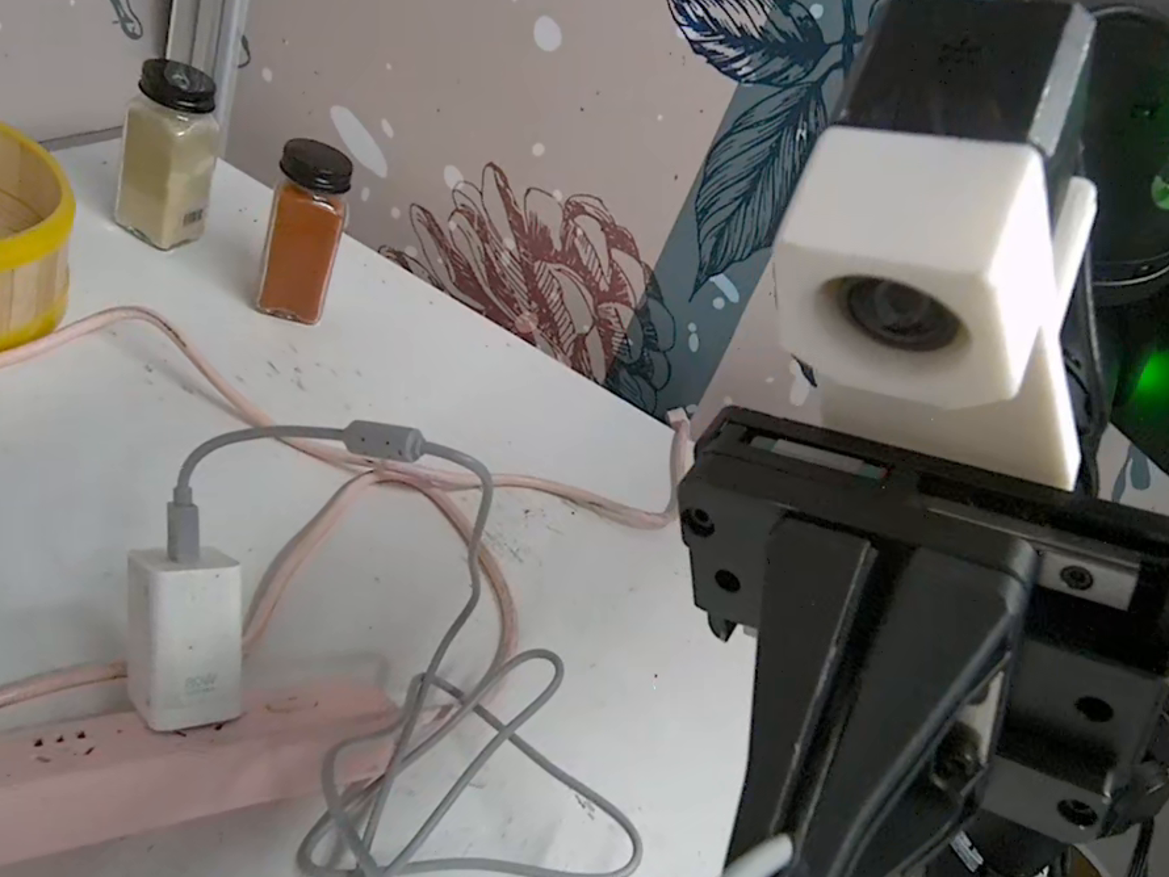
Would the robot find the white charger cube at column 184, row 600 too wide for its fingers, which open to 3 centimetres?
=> Yep
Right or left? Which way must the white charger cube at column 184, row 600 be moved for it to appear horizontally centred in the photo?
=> Right
